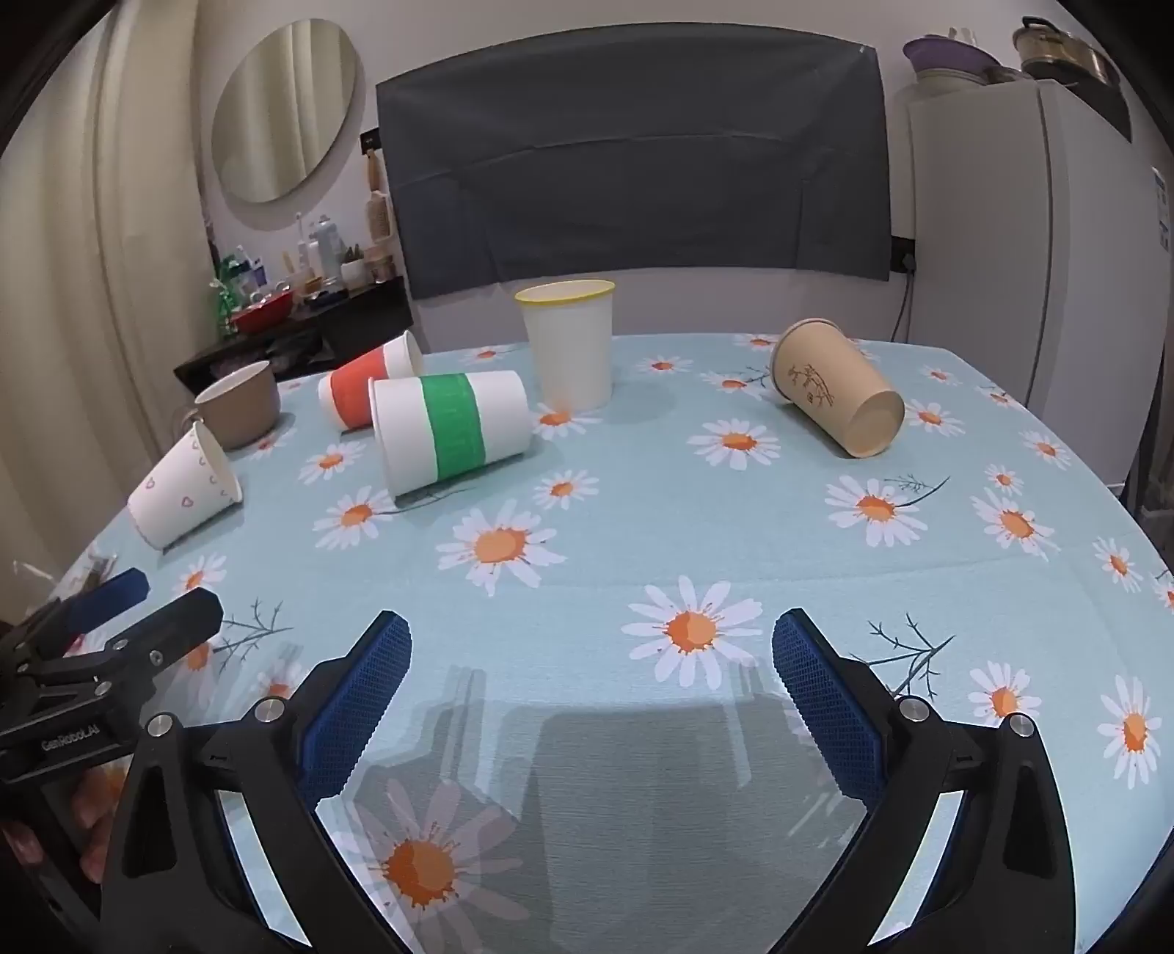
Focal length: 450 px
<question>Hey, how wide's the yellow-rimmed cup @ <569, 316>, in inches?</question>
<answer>2.2 inches.</answer>
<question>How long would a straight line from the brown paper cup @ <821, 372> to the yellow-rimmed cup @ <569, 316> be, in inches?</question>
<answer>6.6 inches.</answer>
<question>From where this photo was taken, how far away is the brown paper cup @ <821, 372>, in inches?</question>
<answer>9.8 inches.</answer>
